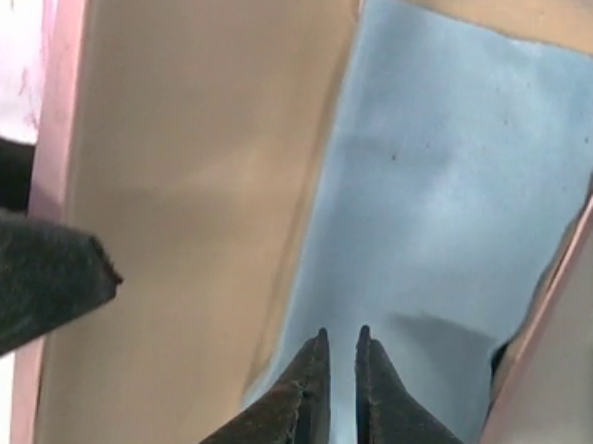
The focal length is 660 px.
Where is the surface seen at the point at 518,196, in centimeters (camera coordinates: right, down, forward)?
(4.8, -0.6, 13.7)

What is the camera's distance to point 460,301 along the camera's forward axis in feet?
0.48

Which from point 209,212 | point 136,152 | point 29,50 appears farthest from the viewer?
point 29,50

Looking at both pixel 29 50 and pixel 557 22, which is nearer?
pixel 557 22

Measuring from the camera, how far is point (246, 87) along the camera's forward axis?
142 mm

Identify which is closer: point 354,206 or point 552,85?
point 552,85

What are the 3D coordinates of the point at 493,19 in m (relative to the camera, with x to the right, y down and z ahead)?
(0.042, -0.043, 0.137)

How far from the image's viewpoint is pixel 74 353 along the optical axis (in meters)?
0.13

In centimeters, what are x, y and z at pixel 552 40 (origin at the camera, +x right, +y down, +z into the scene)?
(5.3, -3.7, 13.2)

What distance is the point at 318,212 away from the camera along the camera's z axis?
0.16 metres

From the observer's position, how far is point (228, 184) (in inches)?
5.93

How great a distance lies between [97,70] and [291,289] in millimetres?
72

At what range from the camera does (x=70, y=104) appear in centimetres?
11.1

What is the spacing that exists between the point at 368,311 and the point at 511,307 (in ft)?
0.11

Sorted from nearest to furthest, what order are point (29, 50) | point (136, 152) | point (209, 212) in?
point (136, 152) < point (209, 212) < point (29, 50)

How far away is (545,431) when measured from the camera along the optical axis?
5.91 inches

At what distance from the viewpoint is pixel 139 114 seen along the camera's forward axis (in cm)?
12.4

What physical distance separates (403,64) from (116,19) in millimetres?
62

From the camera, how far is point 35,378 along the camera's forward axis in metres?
0.13

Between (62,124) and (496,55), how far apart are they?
0.280 feet

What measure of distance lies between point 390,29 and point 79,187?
7.3cm

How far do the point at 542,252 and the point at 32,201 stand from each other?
10.1cm

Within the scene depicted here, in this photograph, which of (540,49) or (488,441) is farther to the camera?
(488,441)
